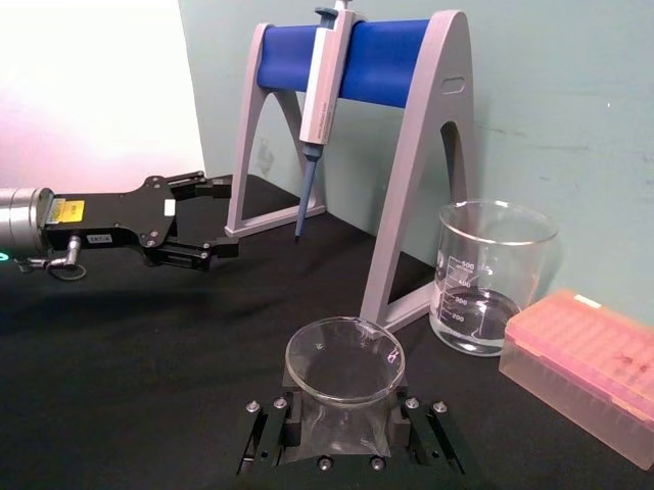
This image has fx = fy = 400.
(1) Compare the depth of the point at (296,288) and the point at (501,340). Which is farther?
Solution: the point at (296,288)
(2) In the actual world, the point at (633,221) is how far from the point at (296,288) in inches?
Solution: roughly 12.4 inches
(3) If I'm looking through this camera, how far away is the point at (262,330) in inches?
Solution: roughly 15.4 inches
